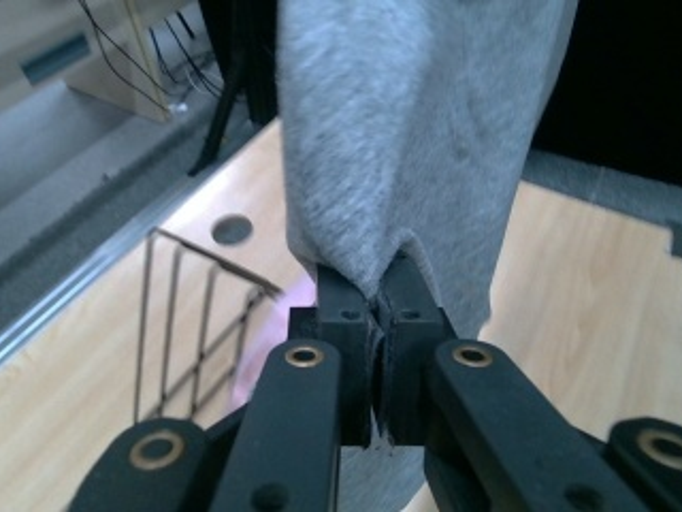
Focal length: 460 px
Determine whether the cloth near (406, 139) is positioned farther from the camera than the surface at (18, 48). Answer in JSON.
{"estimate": false}
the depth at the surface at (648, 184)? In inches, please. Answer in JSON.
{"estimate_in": 53.3}
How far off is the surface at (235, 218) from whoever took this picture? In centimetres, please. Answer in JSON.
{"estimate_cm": 55.8}
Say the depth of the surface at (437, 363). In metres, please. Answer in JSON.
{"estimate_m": 0.071}
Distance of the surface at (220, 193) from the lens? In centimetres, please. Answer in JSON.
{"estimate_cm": 58.4}
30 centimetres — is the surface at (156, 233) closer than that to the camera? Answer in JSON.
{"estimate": false}
